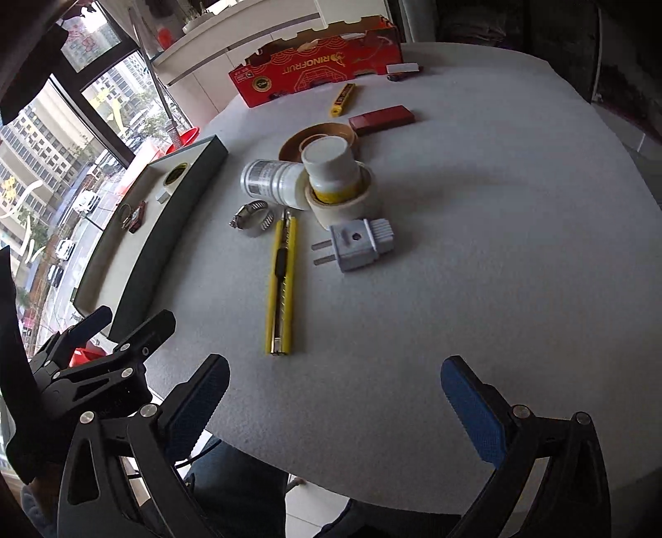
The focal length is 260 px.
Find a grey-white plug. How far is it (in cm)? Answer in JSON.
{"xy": [357, 241], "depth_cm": 16.3}
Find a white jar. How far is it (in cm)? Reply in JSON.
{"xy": [279, 182], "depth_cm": 18.5}
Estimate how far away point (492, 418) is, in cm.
6.2
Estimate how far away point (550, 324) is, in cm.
11.8
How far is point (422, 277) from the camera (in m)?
0.16
